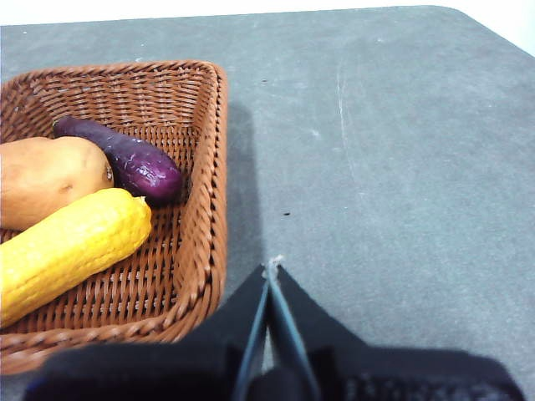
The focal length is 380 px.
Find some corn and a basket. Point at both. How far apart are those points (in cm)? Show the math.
Corn: at (68, 251), depth ≈ 20.4 cm
Basket: at (200, 166), depth ≈ 25.6 cm
Gap in the image plane ≈ 7.9 cm
Depth gap = 25.6 − 20.4 = 5.2 cm
Total distance = √(gap in the image plane² + depth gap²) = √(7.9² + 5.2²) = 9.5 cm
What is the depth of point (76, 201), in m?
0.225
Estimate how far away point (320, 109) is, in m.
0.417
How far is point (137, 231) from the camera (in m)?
0.230
